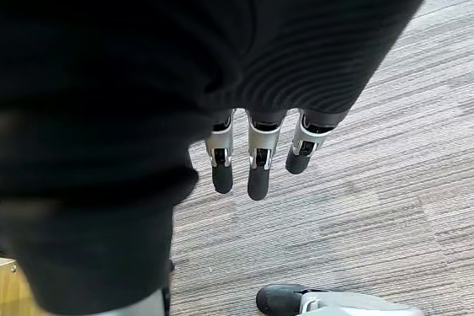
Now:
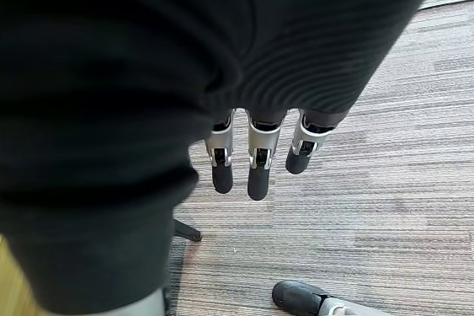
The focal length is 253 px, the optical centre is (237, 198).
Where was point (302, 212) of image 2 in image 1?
[266, 216]
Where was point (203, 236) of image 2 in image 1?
[175, 263]
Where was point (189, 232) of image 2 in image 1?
hidden
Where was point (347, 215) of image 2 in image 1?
[307, 208]
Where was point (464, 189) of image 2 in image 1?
[403, 159]
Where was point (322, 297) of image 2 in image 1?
[303, 292]
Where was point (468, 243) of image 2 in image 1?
[419, 207]
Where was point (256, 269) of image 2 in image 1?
[235, 282]
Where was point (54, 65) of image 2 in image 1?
on the gripper
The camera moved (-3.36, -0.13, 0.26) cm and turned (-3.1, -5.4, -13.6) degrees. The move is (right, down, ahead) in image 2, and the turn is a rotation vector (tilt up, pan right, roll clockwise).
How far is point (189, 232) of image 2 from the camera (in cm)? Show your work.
Same point in image 1: hidden, so can't triangulate
Depth by eye ≈ 57.3 cm
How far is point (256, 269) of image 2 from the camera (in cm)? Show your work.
Same point in image 1: (235, 282)
Lens distortion: small
Without the rotation = (235, 282) rotated by (3.1, 5.4, 13.6) degrees = (241, 267)
Parallax in x = 241 - 256 = -15 px
Pixels from centre = 241 - 237 = 4 px
Depth = (focal length × move right - pixels from centre × move ahead) / parallax = (253 × (-3.36) - 4 × 0.26) / (-15) = (-850.08 - 1.04) / (-15) = -851.12 / (-15) = 56.7 cm
